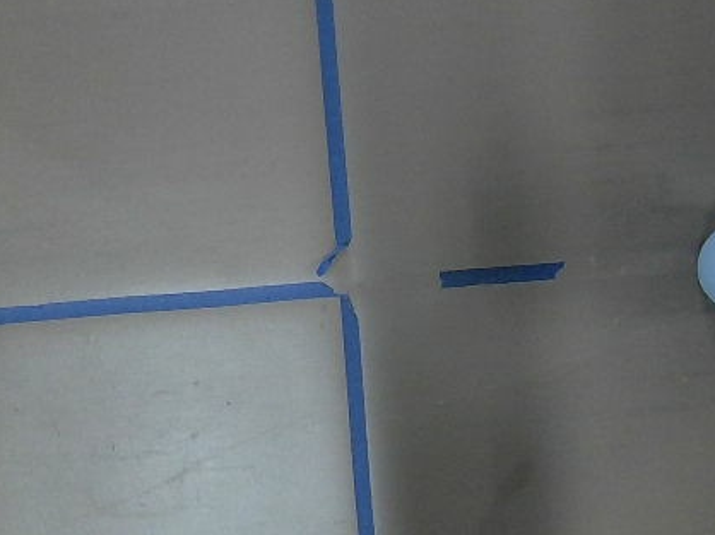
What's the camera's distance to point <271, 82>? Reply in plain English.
Roughly 47.6cm.
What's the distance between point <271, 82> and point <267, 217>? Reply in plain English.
7.9cm or so.
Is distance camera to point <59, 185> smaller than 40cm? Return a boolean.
false
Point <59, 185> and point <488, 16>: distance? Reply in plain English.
Approximately 27.3cm.
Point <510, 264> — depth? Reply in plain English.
The camera is 47.7cm from point <510, 264>.
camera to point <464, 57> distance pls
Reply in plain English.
47.5cm.
